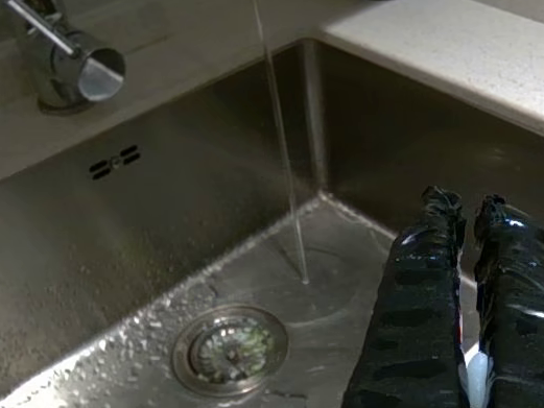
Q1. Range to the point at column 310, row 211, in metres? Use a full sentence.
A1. The point at column 310, row 211 sits 0.844 meters from the camera.

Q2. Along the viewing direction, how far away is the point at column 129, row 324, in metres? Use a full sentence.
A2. Judging by eye, the point at column 129, row 324 is 0.732 meters from the camera.

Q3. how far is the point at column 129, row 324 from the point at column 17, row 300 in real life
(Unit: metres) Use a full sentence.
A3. From the point at column 17, row 300 to the point at column 129, row 324 it is 0.122 meters.

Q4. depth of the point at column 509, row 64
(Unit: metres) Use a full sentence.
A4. In camera coordinates, the point at column 509, row 64 has a depth of 0.649 meters.

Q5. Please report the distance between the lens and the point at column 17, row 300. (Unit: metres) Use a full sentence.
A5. Looking through the camera, the point at column 17, row 300 is about 0.647 meters away.

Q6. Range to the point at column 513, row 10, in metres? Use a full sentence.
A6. In camera coordinates, the point at column 513, row 10 has a depth of 0.730 meters.

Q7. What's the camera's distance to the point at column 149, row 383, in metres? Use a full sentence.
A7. The picture puts the point at column 149, row 383 at a depth of 0.669 meters.

